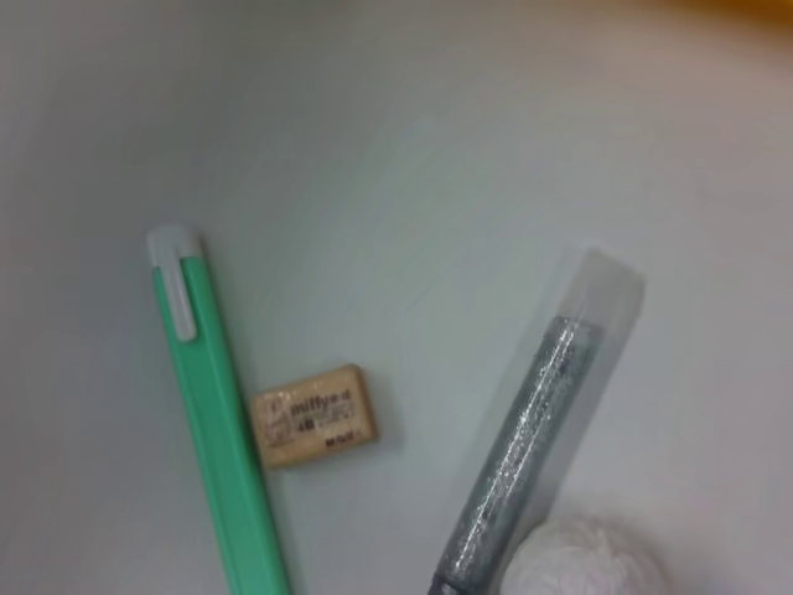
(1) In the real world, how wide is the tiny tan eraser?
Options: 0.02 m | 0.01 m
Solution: 0.02 m
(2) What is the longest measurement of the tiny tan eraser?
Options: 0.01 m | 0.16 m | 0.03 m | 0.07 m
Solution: 0.03 m
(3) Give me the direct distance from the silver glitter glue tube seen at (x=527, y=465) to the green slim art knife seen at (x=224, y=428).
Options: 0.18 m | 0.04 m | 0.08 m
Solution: 0.08 m
